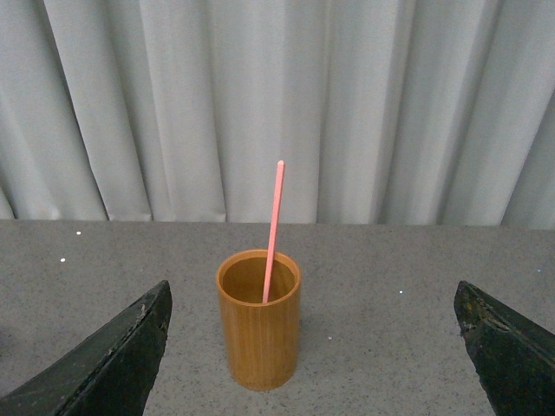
The camera's distance to the point at (171, 373) comes out to 38.5 cm.
The depth of the point at (95, 46) is 49.3 cm.
The estimated distance from the point at (455, 100) to the point at (171, 373) is 56.1 cm.
The camera sees the point at (455, 100) at a depth of 54.3 cm.
Looking through the camera, the point at (283, 241) is about 60.3 cm away.
